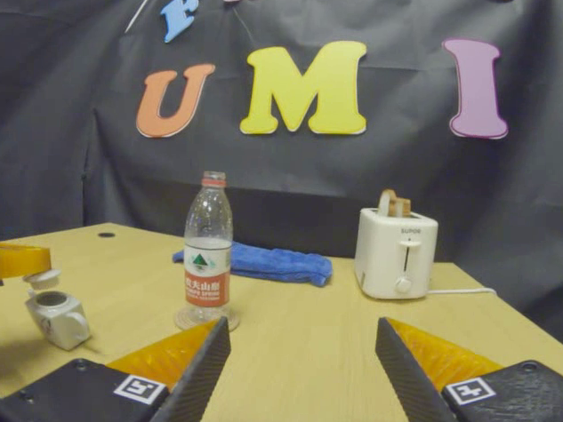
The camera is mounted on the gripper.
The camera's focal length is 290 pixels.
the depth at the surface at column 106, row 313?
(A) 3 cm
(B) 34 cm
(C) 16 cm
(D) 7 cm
(B)
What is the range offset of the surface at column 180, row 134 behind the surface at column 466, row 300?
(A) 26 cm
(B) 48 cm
(B)
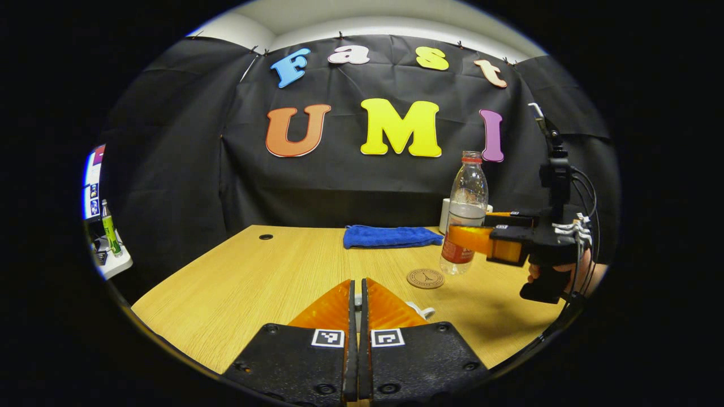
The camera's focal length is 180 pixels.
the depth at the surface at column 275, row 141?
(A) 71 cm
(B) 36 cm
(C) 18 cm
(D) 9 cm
(A)
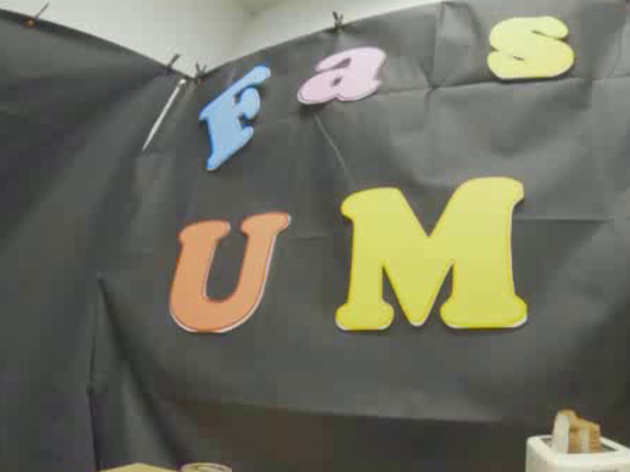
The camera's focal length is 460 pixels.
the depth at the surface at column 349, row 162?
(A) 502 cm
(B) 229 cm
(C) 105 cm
(C)
